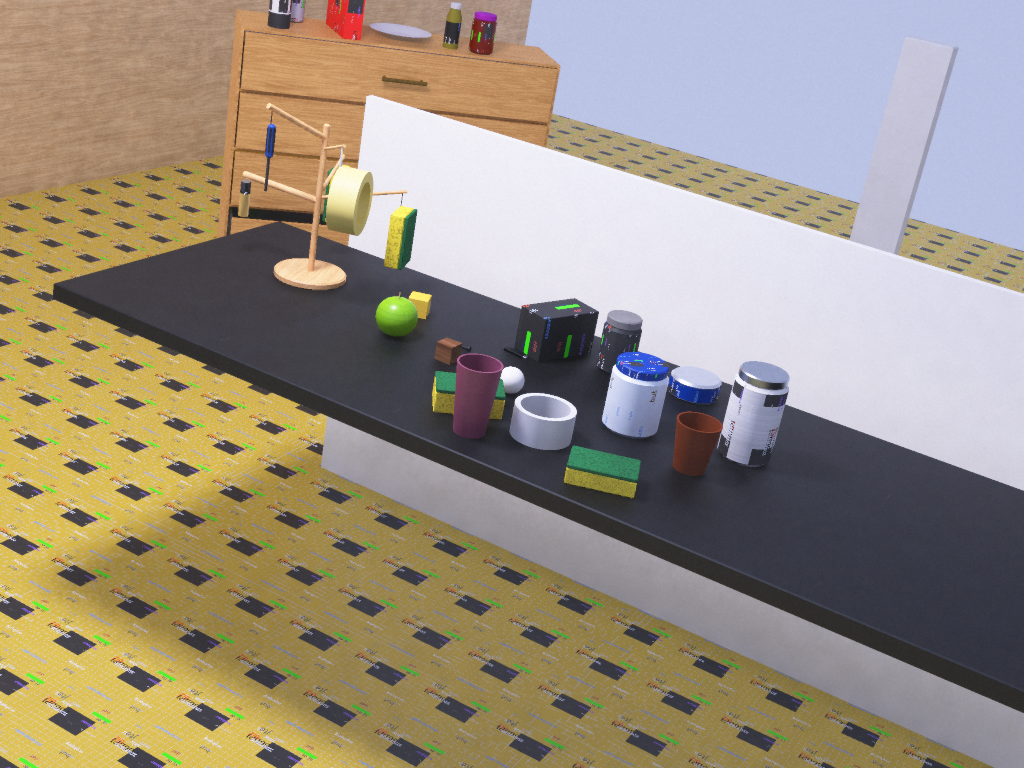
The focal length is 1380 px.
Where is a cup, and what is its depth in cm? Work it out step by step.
Position in the image: (475, 393)
Edges: (461, 436), (482, 354)
Span in pixels = √((482 − 461)² + (436 − 354)²) = 85 px
Real span ≈ 12.5 cm
Distance from the camera = focal length × real span ÷ span in pixels = 1380 × 12.5 ÷ 85 = 202.9 cm
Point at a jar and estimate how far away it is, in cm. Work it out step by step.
Position in the image: (636, 395)
Edges: (627, 436), (645, 353)
Span in pixels = √((645 − 627)² + (436 − 353)²) = 85 px
Real span ≈ 13.0 cm
Distance from the camera = focal length × real span ÷ span in pixels = 1380 × 13.0 ÷ 85 = 211.1 cm
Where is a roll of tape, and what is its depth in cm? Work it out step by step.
Position in the image: (349, 200)
Edges: (342, 232), (356, 169)
Span in pixels = √((356 − 342)² + (232 − 169)²) = 65 px
Real span ≈ 10.9 cm
Distance from the camera = focal length × real span ÷ span in pixels = 1380 × 10.9 ÷ 65 = 231.4 cm
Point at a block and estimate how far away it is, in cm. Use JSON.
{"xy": [421, 303], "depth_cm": 240.8}
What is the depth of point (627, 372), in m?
2.076
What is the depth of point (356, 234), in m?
2.368
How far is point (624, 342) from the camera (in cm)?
229.7
